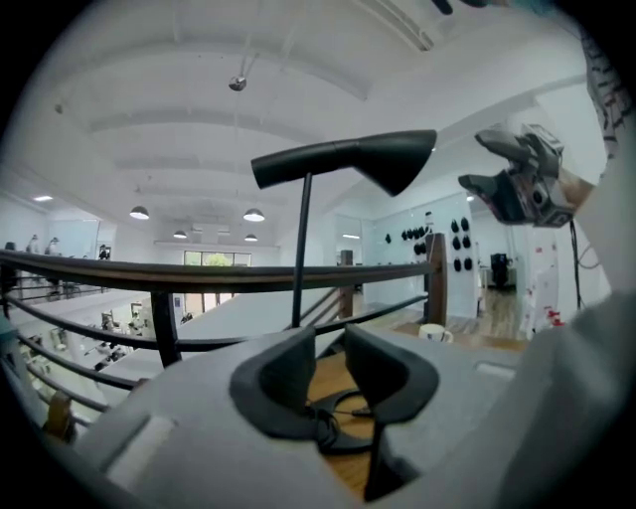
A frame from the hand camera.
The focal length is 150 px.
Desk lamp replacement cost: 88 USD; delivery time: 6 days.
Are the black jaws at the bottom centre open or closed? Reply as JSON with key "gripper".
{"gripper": "open"}
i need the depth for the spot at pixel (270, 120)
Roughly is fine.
About 8 ft
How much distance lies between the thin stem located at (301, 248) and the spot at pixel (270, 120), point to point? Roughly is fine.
About 12 ft
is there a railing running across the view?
Yes, there is.
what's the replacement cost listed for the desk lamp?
The listed replacement cost is 88 USD.
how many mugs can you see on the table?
There is one mug on the table.
